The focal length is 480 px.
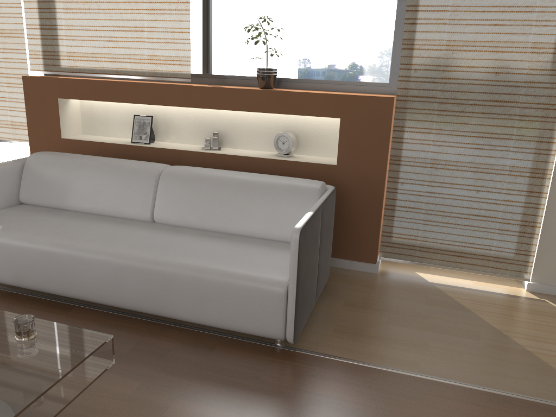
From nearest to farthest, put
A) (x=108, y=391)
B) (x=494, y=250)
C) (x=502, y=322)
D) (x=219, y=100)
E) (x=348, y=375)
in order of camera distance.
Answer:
(x=108, y=391) < (x=348, y=375) < (x=502, y=322) < (x=494, y=250) < (x=219, y=100)

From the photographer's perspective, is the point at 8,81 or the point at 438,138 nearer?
the point at 438,138

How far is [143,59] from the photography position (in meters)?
3.57

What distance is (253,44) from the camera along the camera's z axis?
11.7 ft

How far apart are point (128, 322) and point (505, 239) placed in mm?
2389

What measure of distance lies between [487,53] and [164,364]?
252 centimetres

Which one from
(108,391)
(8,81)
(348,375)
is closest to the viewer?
(108,391)

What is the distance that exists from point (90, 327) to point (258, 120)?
1872 millimetres

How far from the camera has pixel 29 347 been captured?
5.99ft

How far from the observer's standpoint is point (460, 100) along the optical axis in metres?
3.01

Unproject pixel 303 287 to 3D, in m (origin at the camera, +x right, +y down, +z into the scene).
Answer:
(0.12, 0.39, 2.35)

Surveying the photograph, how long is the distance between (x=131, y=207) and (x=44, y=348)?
138cm

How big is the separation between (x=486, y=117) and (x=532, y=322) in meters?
1.26

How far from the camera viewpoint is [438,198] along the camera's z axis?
10.5 feet

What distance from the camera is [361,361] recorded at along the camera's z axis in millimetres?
2335

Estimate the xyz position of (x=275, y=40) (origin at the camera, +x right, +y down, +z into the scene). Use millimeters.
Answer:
(-22, -1223, 3514)

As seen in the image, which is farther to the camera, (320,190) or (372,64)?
(372,64)

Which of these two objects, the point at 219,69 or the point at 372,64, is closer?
the point at 372,64

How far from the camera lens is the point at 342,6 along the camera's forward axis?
3315mm

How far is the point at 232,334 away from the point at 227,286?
324 millimetres

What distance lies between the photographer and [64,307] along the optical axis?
8.97 ft

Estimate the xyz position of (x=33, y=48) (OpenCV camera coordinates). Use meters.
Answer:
(-1.94, -1.27, 3.82)

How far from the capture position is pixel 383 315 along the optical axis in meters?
2.79
